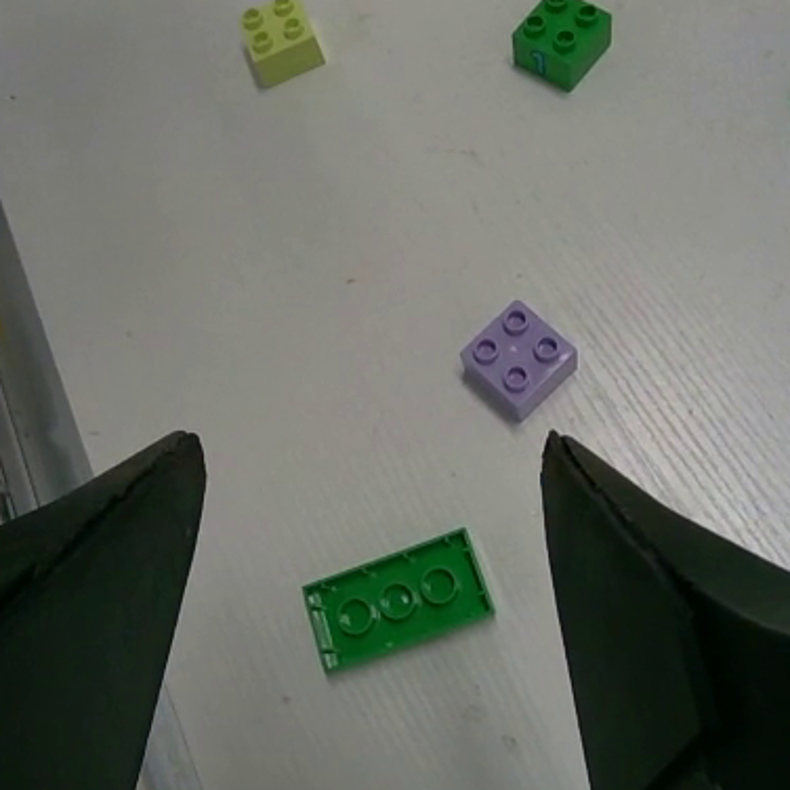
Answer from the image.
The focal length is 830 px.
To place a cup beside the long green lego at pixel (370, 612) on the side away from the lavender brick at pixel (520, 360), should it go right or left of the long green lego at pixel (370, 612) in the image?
left
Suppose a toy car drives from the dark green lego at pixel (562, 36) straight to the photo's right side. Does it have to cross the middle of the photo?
no
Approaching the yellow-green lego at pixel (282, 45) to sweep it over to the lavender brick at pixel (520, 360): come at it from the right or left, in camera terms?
left
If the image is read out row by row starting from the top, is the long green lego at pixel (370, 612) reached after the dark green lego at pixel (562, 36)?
yes
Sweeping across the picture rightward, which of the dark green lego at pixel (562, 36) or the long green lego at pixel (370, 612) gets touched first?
the long green lego
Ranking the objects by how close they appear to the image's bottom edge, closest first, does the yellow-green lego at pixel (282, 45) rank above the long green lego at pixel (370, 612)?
no
